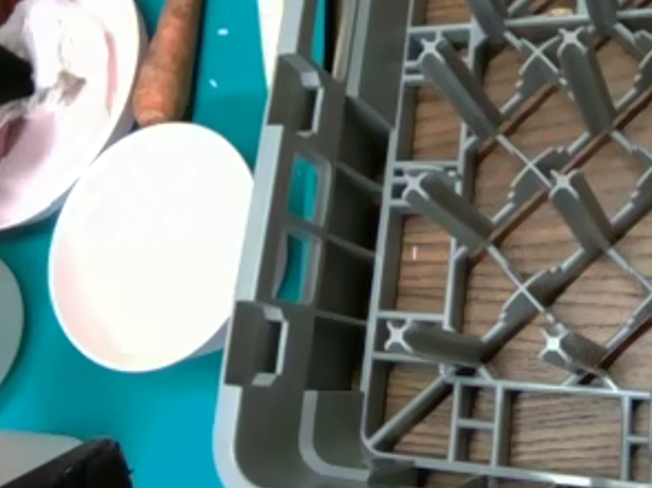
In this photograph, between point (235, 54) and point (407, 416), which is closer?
point (407, 416)

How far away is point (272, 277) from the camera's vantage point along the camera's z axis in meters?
0.266

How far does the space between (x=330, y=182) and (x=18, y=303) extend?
23.6cm

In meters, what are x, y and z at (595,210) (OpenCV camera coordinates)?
(0.098, -0.012, 0.249)

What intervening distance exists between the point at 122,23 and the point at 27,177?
0.369 feet

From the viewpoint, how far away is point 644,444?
26.7 cm

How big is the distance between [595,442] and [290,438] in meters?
0.120

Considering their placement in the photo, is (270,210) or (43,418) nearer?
(270,210)

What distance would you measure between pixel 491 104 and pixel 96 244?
21.5 centimetres

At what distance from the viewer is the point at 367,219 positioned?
1.103 feet

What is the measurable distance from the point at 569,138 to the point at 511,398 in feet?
0.387

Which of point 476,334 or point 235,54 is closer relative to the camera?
point 476,334

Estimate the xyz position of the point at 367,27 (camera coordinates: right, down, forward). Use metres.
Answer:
(0.019, -0.096, 0.316)

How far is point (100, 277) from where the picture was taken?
39.3 centimetres

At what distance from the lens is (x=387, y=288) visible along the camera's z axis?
0.332 m

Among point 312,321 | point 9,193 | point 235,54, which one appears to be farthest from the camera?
point 9,193

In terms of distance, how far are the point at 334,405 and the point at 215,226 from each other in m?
0.127

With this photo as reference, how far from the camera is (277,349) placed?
27.2cm

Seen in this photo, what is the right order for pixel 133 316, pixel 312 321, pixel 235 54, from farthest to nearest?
pixel 235 54 > pixel 133 316 > pixel 312 321

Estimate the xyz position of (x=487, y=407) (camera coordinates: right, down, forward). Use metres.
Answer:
(0.069, 0.070, 0.300)

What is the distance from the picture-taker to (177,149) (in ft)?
1.222

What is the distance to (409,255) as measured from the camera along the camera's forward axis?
340 mm

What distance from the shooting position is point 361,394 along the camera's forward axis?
315 mm
